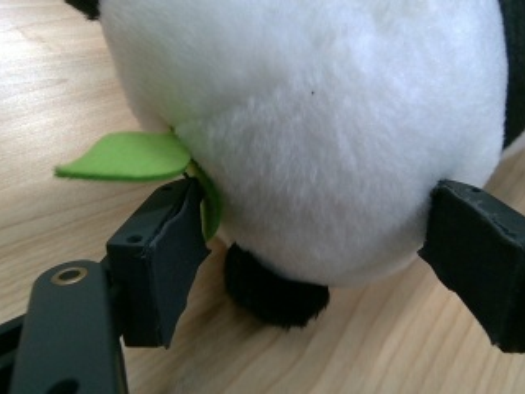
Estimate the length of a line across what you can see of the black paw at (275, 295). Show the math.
Physical span ≈ 3.7 cm
Endpoints: (224, 272), (316, 314)
Span in pixels = sqrt((316 - 224)^2 + (314 - 272)^2) = 101 px
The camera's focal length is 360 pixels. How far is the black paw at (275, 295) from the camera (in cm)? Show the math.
Distance = focal length * physical span / span in pixels = 360 * 3.7 / 101 = 13.2 cm
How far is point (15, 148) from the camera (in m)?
0.140
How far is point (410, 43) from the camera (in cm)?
9.0
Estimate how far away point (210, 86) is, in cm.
8.9
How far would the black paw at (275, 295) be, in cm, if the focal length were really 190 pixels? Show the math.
Distance = focal length * physical span / span in pixels = 190 * 3.7 / 101 = 7.0 cm
